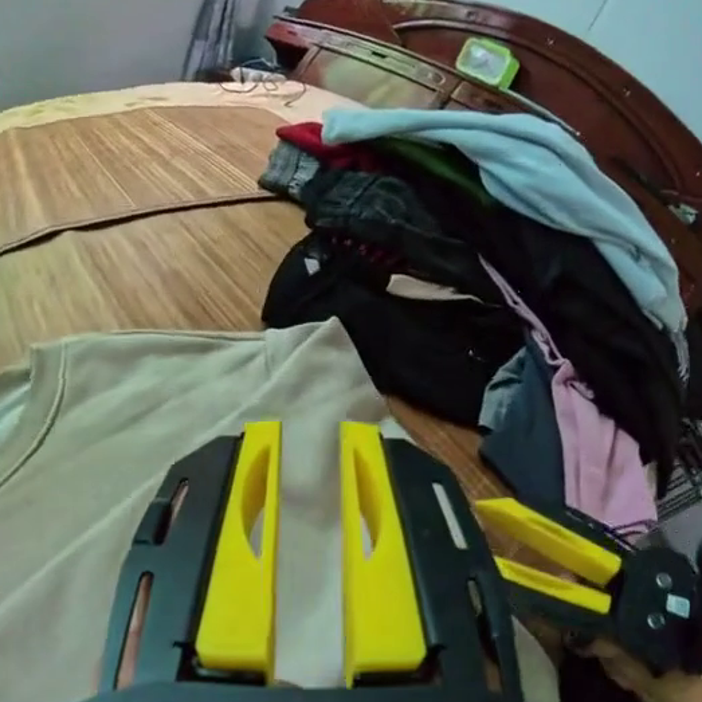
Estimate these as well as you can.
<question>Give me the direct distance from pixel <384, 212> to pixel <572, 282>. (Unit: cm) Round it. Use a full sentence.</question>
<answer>The straight-line distance between pixel <384, 212> and pixel <572, 282> is 30 cm.</answer>
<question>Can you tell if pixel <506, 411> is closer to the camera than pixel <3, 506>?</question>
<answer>No</answer>
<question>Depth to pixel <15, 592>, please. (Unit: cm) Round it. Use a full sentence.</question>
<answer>Pixel <15, 592> lies at roughly 17 cm from the camera.</answer>
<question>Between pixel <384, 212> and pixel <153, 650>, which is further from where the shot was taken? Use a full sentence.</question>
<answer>In this photo, of pixel <153, 650> and pixel <384, 212>, the more distant one is pixel <384, 212>.</answer>
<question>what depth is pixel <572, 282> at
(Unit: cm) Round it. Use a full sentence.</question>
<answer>The z-distance from the camera to pixel <572, 282> is 53 cm.</answer>
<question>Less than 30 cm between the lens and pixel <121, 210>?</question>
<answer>No</answer>
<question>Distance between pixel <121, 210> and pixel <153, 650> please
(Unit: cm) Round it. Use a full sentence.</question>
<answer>Pixel <121, 210> and pixel <153, 650> sit about 67 cm from each other.</answer>
